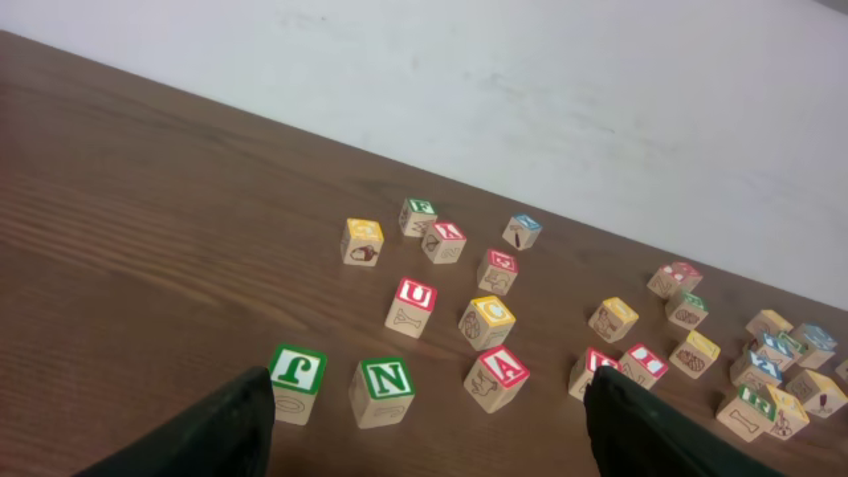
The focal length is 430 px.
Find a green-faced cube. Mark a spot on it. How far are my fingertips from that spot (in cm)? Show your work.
Where the fingertips would meet: at (423, 391), depth ≈ 9.5 cm
Green-faced cube: at (298, 363), depth ≈ 24.6 cm
Ahead = object depth - fingertip depth = 24.6 - 9.5 = 15.1 cm
Right of the fingertips ≈ -7.3 cm
Down from the fingertips ≈ 3.8 cm
Distance = √(ahead² + right² + down²) = √(15.1² + (-7.3)² + 3.8²) = 17.2 cm
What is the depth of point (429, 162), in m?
0.611
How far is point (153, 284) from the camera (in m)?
0.295
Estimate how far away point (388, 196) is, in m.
0.512
